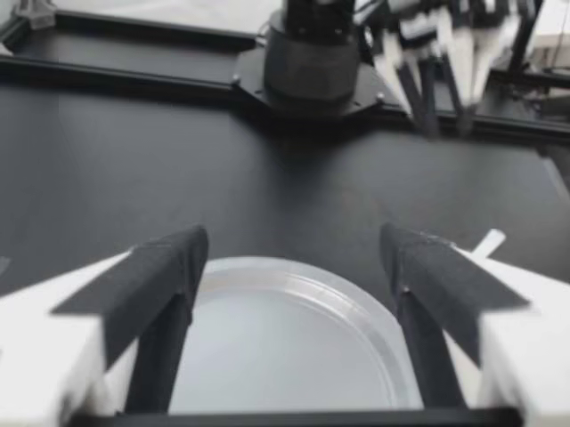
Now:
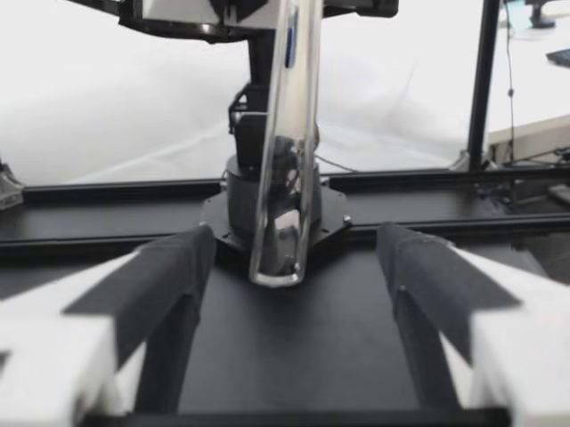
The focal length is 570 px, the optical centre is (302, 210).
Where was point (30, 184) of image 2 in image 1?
[63, 7]
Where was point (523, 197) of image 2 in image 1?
[555, 107]
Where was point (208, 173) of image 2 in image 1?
[243, 28]
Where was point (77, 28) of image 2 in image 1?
out of view
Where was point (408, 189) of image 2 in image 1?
[443, 79]
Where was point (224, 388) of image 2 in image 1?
[242, 232]
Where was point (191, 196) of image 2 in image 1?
[224, 47]
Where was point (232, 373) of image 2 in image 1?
[250, 220]
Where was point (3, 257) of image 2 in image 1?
[33, 76]
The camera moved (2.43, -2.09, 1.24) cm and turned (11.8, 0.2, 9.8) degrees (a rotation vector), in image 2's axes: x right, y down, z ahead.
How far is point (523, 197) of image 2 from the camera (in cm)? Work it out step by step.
Same point in image 1: (555, 107)
Lens distortion: small
With the camera's turn undone = (555, 107) rotated by (-11.8, -0.2, -9.8) degrees = (536, 185)
Shift in x = 536 − 523 = 13 px
Pixels from centre = 536 − 302 = 234 px
Depth = (focal length × move right − pixels from centre × move ahead) ÷ shift = (570 × 2.43 − 234 × 1.24) ÷ 13 = (1385.1 − 290.16) ÷ 13 = 1094.94 ÷ 13 = 84.2 cm
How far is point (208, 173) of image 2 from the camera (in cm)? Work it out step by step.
Same point in image 1: (243, 28)
Lens distortion: small
With the camera's turn undone = (243, 28) rotated by (-11.8, -0.2, -9.8) degrees = (224, 163)
Shift in x = 224 − 208 = 16 px
Pixels from centre = 224 − 302 = -78 px
Depth = (focal length × move right − pixels from centre × move ahead) ÷ shift = (570 × 2.43 − (-78) × 1.24) ÷ 16 = (1385.1 − (-96.72)) ÷ 16 = 1481.82 ÷ 16 = 92.6 cm
